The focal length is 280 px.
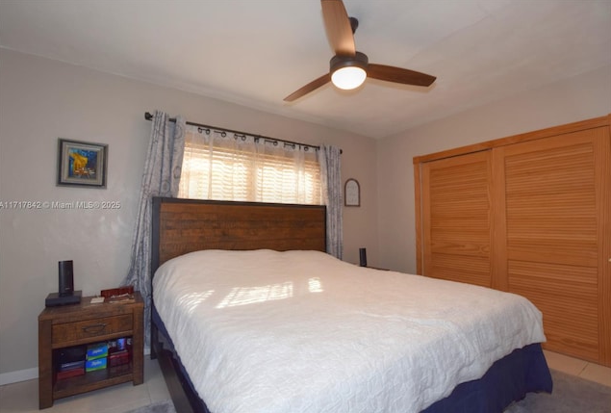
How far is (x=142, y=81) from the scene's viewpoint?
2592 millimetres

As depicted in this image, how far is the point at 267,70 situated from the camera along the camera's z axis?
8.07ft

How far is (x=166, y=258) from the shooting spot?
2.50m

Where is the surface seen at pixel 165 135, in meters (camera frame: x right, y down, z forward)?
(-1.28, -0.65, 2.56)

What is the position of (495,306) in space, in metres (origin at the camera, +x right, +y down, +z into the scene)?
(1.07, 0.56, 1.59)

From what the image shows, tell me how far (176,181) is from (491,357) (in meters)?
2.62

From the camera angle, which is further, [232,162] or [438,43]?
[232,162]

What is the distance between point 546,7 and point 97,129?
133 inches

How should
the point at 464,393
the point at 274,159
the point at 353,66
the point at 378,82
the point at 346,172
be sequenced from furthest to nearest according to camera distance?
the point at 346,172, the point at 274,159, the point at 378,82, the point at 353,66, the point at 464,393

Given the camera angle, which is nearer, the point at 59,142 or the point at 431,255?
the point at 59,142

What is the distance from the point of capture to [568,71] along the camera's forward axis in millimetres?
2488

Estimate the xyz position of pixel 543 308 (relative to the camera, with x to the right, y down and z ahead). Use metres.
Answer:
(2.29, 0.98, 2.72)

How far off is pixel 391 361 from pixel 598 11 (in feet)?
8.14

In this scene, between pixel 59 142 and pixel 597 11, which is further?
pixel 59 142

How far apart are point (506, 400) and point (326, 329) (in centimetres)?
120

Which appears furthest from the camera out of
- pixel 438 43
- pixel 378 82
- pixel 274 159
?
pixel 274 159

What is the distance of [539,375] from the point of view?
5.75 ft

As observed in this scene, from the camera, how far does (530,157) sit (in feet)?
9.23

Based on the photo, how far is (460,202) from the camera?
3391 mm

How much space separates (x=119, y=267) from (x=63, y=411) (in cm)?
102

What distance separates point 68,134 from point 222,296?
1903mm

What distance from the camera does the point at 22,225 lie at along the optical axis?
6.92 ft

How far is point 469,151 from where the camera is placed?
3279 millimetres
